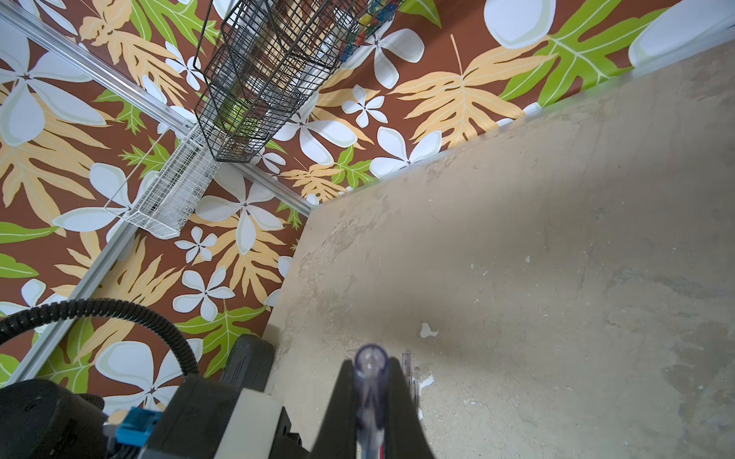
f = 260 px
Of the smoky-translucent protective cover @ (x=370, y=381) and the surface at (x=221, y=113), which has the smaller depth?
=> The smoky-translucent protective cover @ (x=370, y=381)
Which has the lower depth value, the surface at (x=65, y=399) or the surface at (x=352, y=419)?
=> The surface at (x=352, y=419)
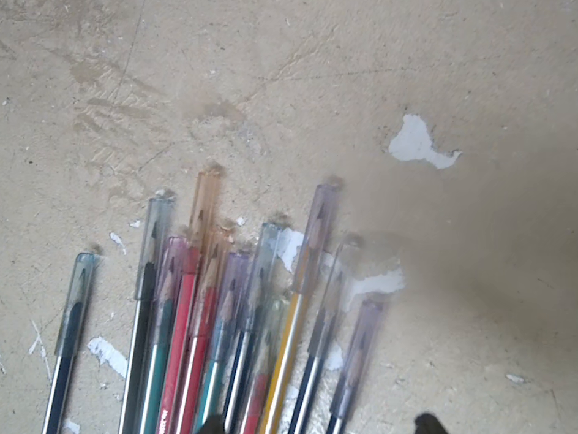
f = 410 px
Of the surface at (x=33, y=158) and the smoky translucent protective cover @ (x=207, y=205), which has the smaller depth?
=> The smoky translucent protective cover @ (x=207, y=205)
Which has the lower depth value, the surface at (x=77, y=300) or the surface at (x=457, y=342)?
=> The surface at (x=457, y=342)
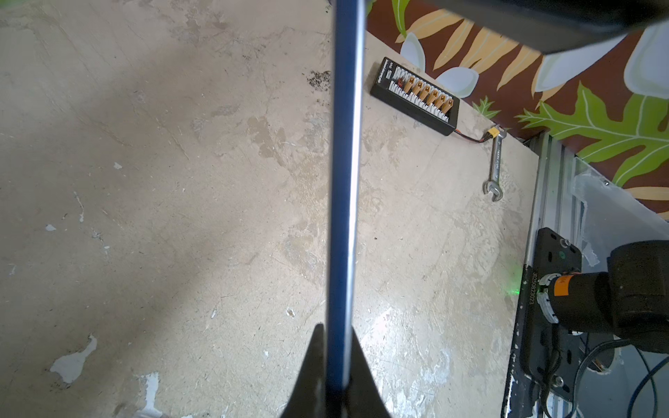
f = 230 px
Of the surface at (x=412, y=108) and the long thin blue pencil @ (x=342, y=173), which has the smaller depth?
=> The long thin blue pencil @ (x=342, y=173)
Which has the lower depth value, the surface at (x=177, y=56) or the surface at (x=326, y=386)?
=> The surface at (x=326, y=386)
